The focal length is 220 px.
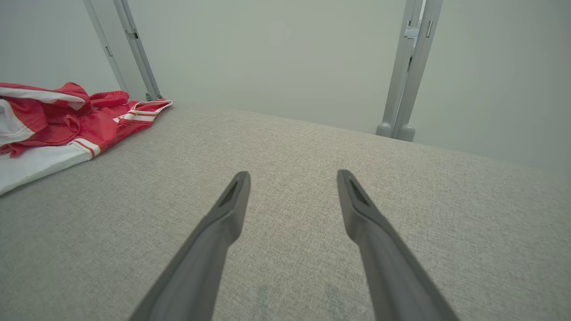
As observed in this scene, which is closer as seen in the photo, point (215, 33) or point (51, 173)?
point (51, 173)

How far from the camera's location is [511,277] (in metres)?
0.153

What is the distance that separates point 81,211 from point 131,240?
3.64 inches

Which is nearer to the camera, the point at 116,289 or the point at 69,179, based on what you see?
the point at 116,289

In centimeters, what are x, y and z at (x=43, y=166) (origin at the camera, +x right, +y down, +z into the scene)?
(-34.0, 0.9, 29.6)

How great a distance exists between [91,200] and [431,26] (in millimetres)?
692

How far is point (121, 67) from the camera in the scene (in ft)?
2.864

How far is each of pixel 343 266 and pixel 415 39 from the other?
22.05 inches

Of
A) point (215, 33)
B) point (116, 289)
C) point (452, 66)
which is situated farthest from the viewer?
point (215, 33)

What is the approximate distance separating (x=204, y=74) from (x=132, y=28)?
365 mm

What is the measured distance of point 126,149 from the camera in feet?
1.096

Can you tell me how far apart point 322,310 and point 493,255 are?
0.146 meters

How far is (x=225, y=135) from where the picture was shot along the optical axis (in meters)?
0.357

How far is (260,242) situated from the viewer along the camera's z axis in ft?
0.628

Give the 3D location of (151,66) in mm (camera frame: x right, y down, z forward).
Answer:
(-560, -395, 913)

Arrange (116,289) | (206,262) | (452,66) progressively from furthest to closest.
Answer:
1. (452,66)
2. (116,289)
3. (206,262)

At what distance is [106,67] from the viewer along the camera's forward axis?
0.840 m

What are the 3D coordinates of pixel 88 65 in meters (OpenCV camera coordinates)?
(-0.736, -0.356, 0.798)

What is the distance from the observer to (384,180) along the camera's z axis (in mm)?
247

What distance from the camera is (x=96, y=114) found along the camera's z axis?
0.382m

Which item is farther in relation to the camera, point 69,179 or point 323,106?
point 323,106

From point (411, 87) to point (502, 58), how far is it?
18.3cm

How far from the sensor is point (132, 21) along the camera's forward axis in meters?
0.821
